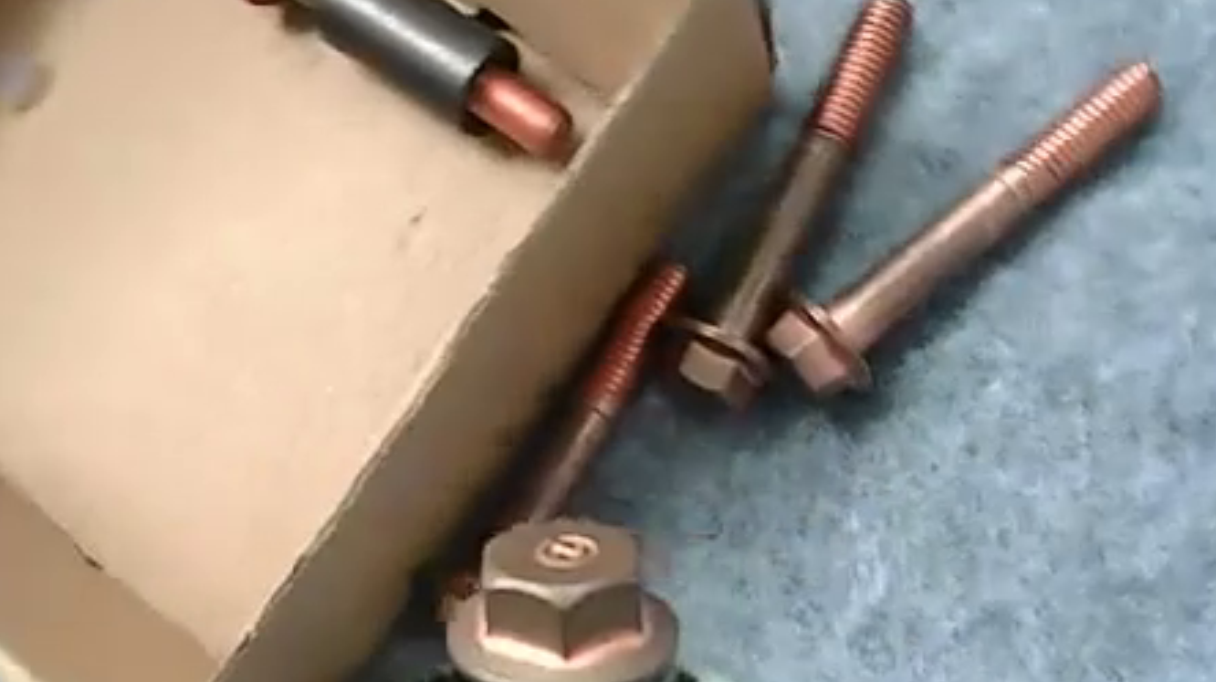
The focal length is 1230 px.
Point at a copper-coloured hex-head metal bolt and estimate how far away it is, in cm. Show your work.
Pixel: (822, 338)
Edge pixels: (799, 373), (1117, 72)
Span in the image = √((1117 − 799)² + (373 − 72)²) = 438 px
Actual span ≈ 7.0 cm
Depth = focal length × actual span ÷ span in the image = 1230 × 7.0 ÷ 438 = 19.7 cm
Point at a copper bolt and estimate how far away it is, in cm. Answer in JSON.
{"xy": [614, 373], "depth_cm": 21.0}
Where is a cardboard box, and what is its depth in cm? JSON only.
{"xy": [141, 327], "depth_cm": 23.7}
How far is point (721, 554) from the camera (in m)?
0.211
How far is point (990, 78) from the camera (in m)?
0.208
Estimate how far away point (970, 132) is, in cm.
20.8
